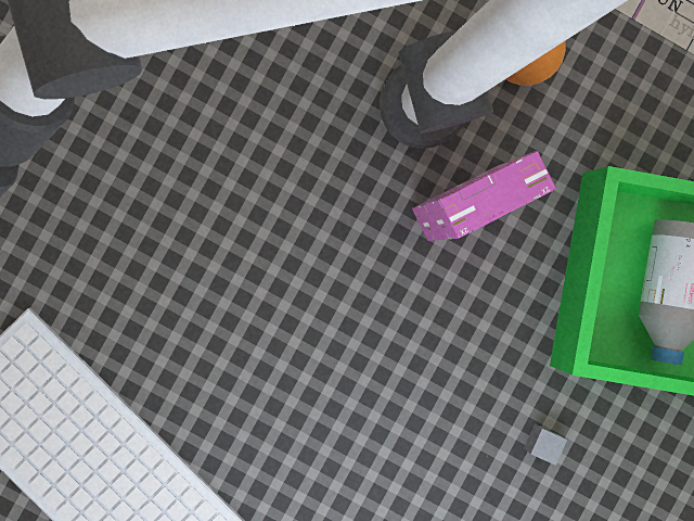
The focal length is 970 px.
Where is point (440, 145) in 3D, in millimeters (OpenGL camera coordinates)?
(95, 116, -982)

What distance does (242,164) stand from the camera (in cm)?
96.7

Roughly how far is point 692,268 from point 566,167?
0.159 metres

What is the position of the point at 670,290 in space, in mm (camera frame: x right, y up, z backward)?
(311, -29, -936)

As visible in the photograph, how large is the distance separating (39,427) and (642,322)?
0.613m

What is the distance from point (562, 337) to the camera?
0.968 meters

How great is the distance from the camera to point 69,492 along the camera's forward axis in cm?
93.9

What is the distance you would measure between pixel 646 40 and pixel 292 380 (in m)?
0.501

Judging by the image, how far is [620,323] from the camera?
3.263ft

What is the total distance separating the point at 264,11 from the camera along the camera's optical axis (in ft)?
1.643

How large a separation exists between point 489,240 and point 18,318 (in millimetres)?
475

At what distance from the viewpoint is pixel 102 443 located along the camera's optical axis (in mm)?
941

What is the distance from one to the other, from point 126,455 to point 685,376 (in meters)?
0.571

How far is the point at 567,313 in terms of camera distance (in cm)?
96.4

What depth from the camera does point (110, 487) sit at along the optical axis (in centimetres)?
94.2

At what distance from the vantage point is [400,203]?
0.979 meters

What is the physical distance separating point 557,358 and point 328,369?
23.0 cm

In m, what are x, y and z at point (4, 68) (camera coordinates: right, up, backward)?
(-0.212, 0.118, -0.593)
